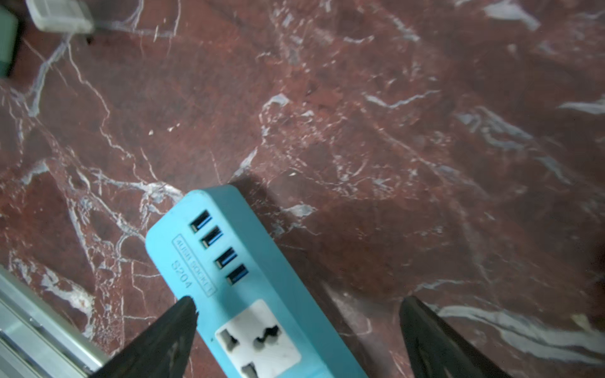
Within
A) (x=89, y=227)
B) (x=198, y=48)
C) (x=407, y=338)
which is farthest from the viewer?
(x=89, y=227)

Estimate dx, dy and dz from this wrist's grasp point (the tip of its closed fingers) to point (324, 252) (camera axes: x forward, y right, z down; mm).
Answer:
(33, 16, -13)

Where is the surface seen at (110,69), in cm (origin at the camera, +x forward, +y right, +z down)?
(15.0, -13.2, -7.7)

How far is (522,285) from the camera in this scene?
0.362 ft

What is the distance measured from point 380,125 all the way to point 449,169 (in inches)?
1.68

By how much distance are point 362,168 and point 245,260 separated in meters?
0.08

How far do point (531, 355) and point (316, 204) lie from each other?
0.13m

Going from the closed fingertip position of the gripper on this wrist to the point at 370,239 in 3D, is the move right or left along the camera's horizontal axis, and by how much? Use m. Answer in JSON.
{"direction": "right", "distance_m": 0.042}

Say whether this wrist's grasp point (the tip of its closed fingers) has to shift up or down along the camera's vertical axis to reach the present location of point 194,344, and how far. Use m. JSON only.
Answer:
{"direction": "down", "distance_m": 0.053}

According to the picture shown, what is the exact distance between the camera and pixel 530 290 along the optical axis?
0.11 meters

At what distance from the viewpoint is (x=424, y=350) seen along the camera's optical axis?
8.1cm

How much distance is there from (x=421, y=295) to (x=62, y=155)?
266 millimetres

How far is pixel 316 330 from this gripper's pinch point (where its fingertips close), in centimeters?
3.1

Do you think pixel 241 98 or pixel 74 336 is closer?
pixel 241 98

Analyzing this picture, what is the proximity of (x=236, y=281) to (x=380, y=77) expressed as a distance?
13.0cm

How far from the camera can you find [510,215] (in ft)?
0.36

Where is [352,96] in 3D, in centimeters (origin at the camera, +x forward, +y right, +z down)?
(12.1, 3.1, -4.8)

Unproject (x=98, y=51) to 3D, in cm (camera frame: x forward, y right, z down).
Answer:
(15.1, -14.1, -8.9)

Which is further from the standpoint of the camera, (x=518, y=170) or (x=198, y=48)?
(x=198, y=48)

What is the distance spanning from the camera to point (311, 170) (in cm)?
12.7

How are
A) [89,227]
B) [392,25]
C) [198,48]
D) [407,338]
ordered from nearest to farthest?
[407,338], [392,25], [198,48], [89,227]

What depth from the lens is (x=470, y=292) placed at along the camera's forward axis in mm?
115

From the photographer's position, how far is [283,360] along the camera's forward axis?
0.11m

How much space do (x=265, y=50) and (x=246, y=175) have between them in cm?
7.1

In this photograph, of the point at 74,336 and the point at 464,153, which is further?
the point at 74,336

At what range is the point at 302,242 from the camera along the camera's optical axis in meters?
0.13

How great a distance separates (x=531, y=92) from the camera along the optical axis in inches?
4.15
